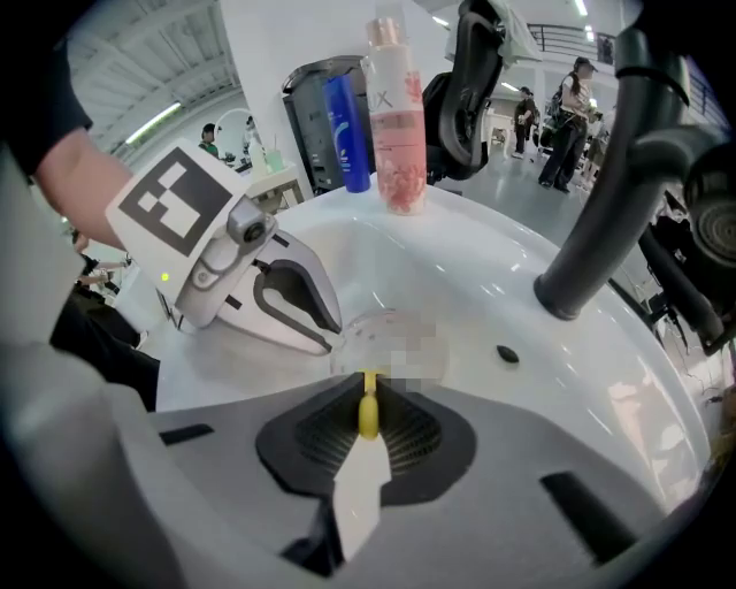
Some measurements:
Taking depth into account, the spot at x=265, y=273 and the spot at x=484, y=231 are twenty-two centimetres apart.
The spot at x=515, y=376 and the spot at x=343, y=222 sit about twenty-five centimetres from each other.
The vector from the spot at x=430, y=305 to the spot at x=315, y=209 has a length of twenty-three centimetres.
